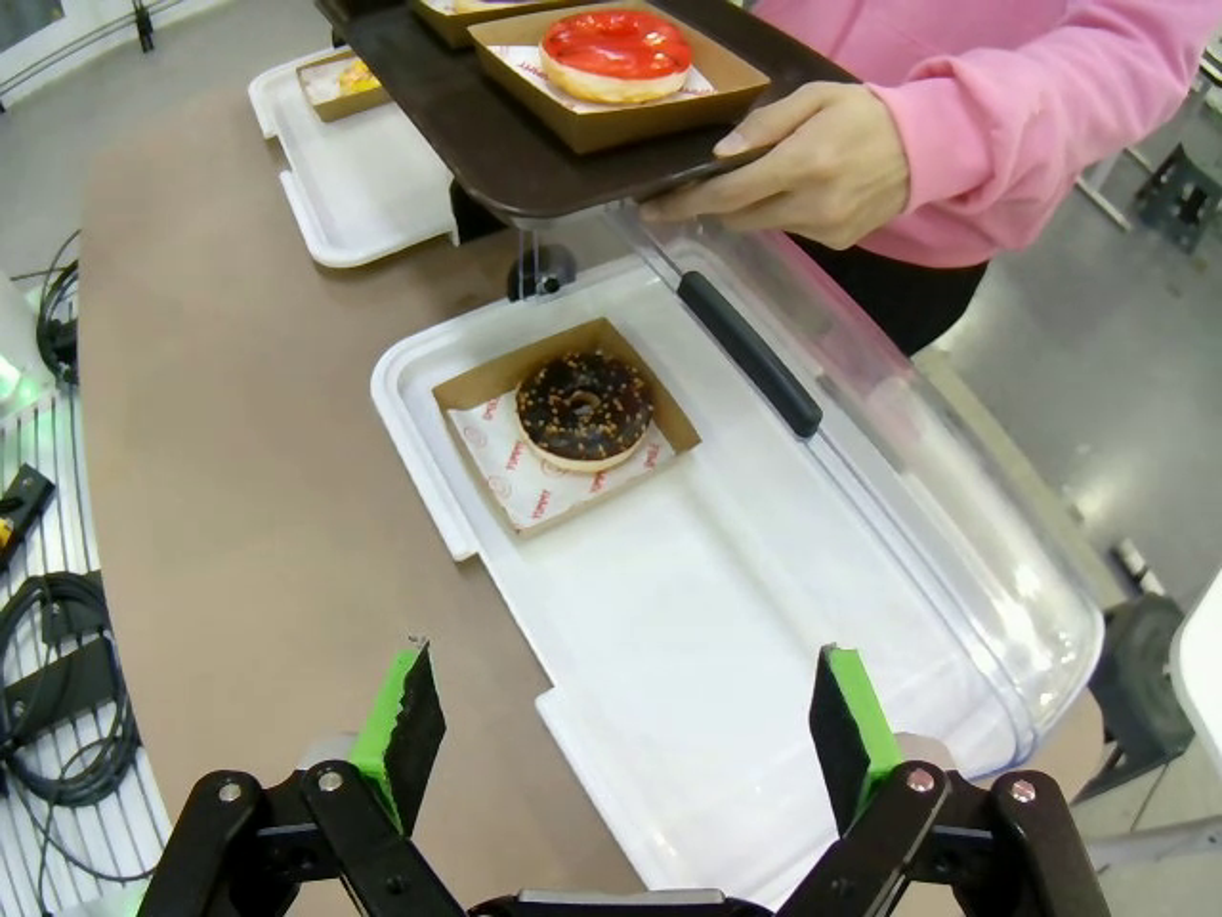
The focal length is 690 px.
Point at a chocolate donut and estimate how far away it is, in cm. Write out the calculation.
Location: (583, 405)
Edge pixels: (520, 420), (650, 391)
Apparent size = √((650 - 520)² + (420 - 391)²) = 133 px
Physical size ≈ 9.3 cm
Depth = focal length · physical size / apparent size = 690 · 9.3 / 133 = 48.2 cm
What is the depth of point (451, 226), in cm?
56.8
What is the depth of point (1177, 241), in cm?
231.5
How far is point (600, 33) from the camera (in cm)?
31.9
